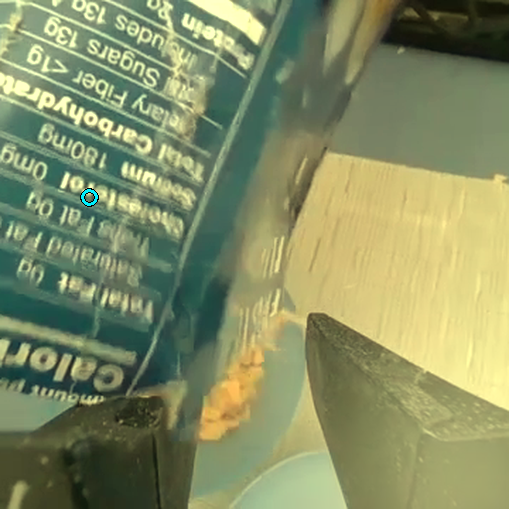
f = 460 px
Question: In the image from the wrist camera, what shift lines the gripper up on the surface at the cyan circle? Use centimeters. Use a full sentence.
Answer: Aligning the claw with the surface at the cyan circle in the end effector's frame takes 3.1 centimeters to the left and 4.0 centimeters up.

